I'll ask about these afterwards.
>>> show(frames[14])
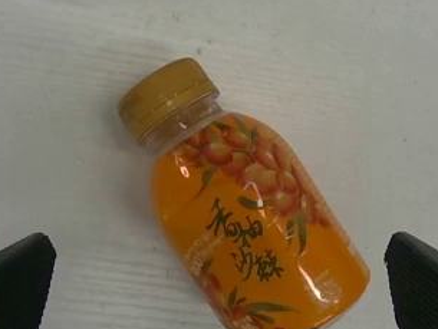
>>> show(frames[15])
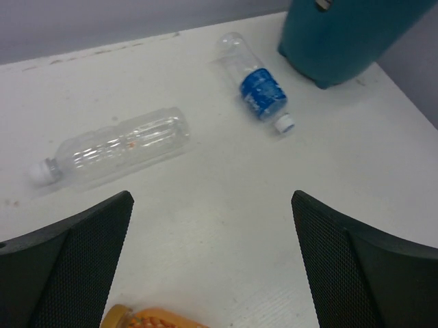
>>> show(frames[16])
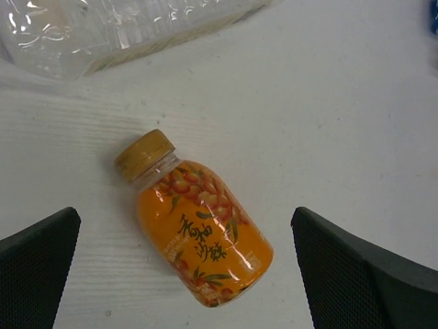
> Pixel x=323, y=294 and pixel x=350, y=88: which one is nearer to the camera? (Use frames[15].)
Pixel x=323, y=294.
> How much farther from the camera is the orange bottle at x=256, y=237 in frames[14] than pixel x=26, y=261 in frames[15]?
5.0 inches.
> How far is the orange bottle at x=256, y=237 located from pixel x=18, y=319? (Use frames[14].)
3.7 inches.
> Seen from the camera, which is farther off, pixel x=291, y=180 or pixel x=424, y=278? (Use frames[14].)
Pixel x=291, y=180.
